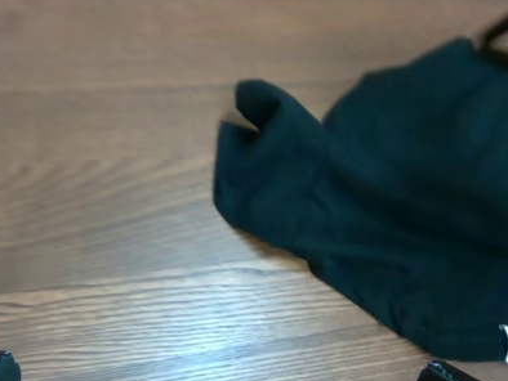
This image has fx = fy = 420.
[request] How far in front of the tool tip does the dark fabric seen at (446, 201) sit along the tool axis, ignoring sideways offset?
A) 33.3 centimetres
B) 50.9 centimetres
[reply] A)
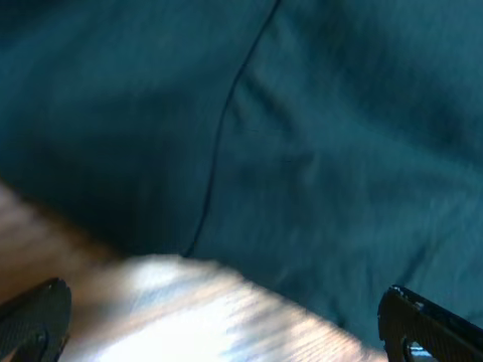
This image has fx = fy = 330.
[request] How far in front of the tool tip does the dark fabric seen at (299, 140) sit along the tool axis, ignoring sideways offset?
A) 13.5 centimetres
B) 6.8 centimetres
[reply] B)
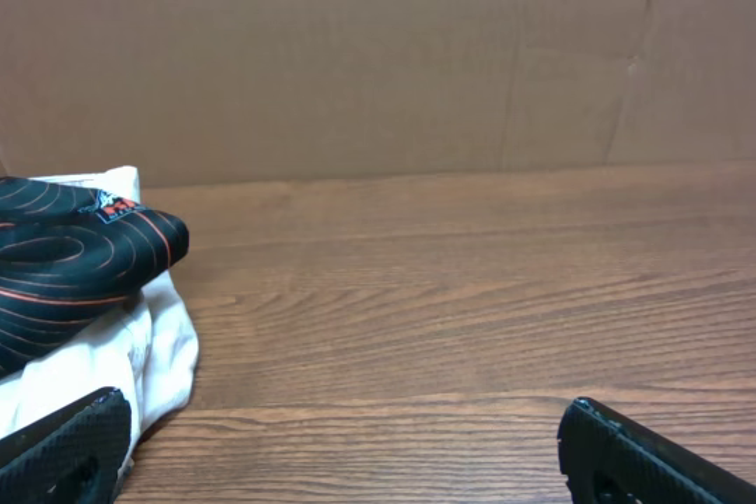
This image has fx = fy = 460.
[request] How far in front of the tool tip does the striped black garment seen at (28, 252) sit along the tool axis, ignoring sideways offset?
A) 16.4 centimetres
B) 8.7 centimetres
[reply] A)
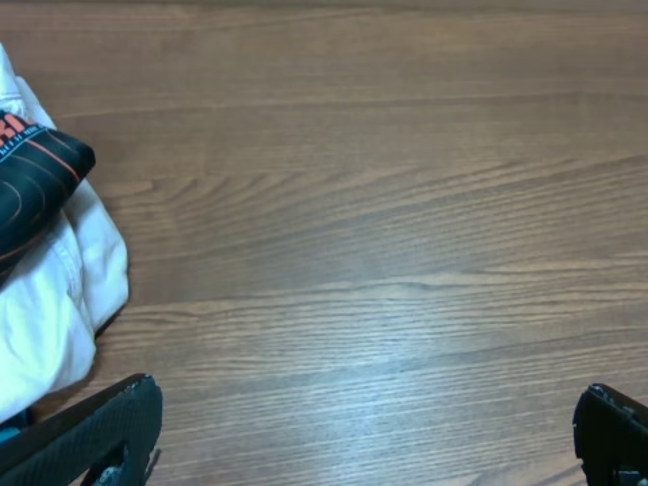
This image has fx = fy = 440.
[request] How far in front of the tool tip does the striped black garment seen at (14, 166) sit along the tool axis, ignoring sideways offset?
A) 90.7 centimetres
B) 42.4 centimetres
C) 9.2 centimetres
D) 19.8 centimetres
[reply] D)
